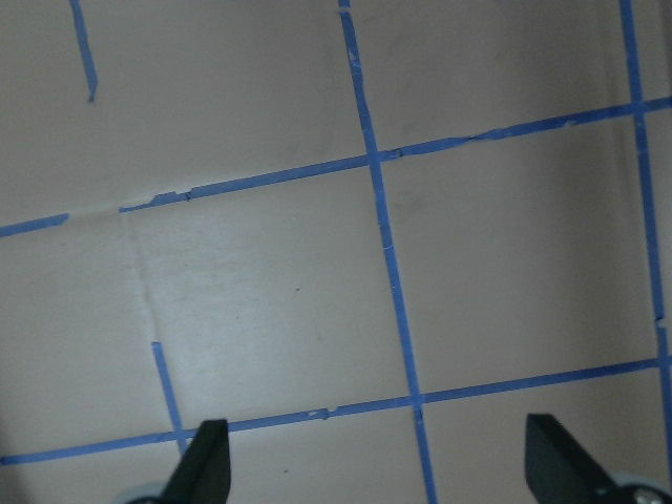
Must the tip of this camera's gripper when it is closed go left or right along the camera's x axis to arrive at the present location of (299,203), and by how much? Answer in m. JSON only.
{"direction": "left", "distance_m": 0.048}

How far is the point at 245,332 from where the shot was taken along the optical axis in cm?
48.7

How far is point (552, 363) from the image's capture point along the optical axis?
47.3 centimetres

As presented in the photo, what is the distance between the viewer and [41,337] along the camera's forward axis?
1.645ft

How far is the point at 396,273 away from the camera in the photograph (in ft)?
1.536

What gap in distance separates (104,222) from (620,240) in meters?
0.490

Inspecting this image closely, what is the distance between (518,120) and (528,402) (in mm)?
272

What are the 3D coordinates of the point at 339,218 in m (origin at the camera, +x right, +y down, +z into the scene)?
(0.001, -0.031, 0.463)

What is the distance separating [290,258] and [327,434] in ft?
0.607

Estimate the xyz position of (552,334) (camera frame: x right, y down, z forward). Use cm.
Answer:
(20.6, 7.9, 46.9)

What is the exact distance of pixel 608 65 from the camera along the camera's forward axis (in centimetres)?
42.7

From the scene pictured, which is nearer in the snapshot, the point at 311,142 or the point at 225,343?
the point at 311,142

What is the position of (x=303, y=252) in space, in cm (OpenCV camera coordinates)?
(-3.3, 0.0, 47.0)

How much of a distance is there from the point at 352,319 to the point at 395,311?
0.140 ft

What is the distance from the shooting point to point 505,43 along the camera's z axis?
1.409ft

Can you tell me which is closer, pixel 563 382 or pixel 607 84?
pixel 607 84

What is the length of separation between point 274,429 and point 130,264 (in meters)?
0.222

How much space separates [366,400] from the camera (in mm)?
491

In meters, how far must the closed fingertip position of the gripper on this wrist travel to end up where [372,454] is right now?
0.372

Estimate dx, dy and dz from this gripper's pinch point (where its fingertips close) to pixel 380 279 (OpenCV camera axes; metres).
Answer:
(0.029, -0.031, 0.310)

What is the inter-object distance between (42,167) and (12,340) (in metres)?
0.184

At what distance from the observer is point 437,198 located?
0.455 metres

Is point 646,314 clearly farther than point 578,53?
Yes

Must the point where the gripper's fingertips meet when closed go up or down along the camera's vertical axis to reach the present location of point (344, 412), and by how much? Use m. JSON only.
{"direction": "down", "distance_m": 0.104}

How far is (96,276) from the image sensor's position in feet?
1.598
